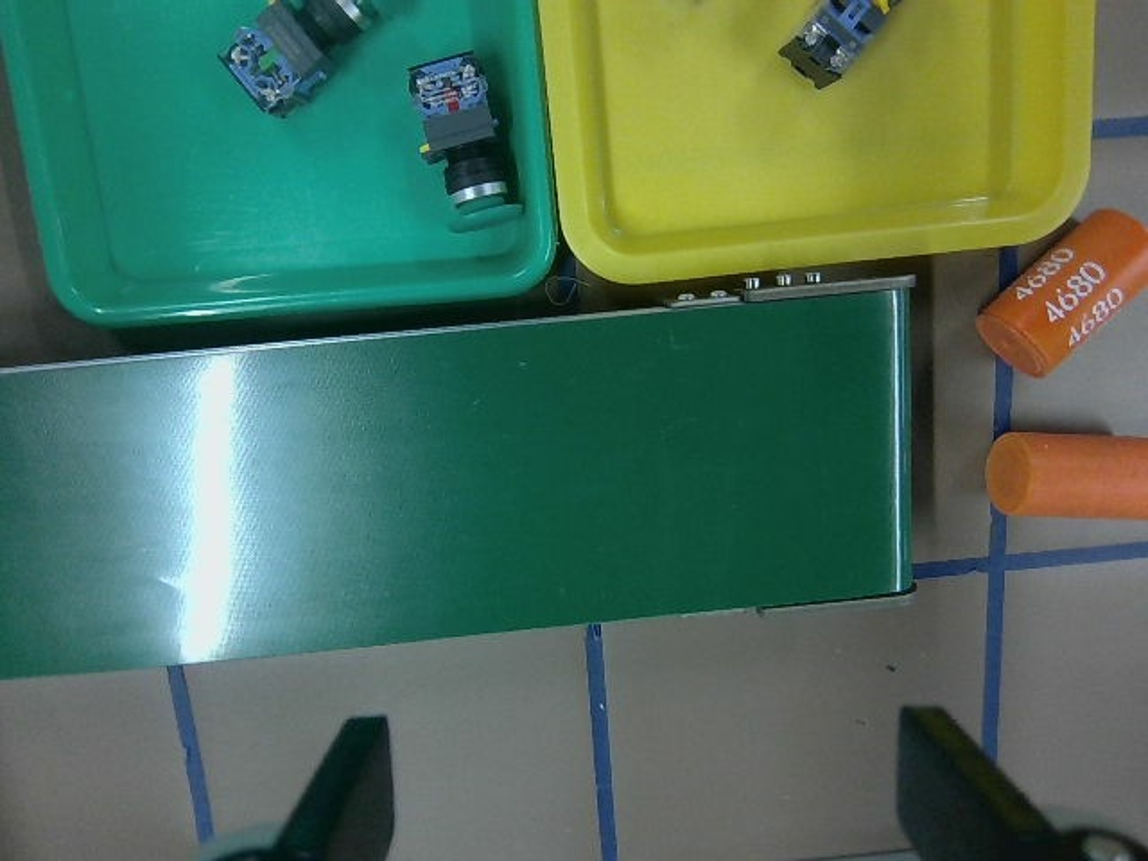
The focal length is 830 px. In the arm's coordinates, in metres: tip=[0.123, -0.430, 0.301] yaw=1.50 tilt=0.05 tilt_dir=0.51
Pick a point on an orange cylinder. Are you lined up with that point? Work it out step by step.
Orange cylinder: pixel (1066, 296)
Spot straight below the gripper: (590, 478)
Offset right in the picture ≈ 0.238 m
Offset up in the picture ≈ 0.079 m
Picture right, in the arm's axes = (cos(yaw), sin(yaw)) = (cos(1.50), sin(1.50)) = (0.071, 0.997)
Picture up, in the arm's axes = (-sin(yaw), cos(yaw)) = (-0.997, 0.071)
Move = offset right × picture right + offset up × picture up = 0.238 × (0.071, 0.997) + 0.079 × (-0.997, 0.071) = (-0.062, 0.243) m
Target = tip + move = (0.123, -0.430) + (-0.062, 0.243) = (0.061, -0.187) m
Distance to move = √((-0.062)² + 0.243²) = 0.251 m
Lined up (within 0.02 m)? 0.251 ≥ 0.02, so no
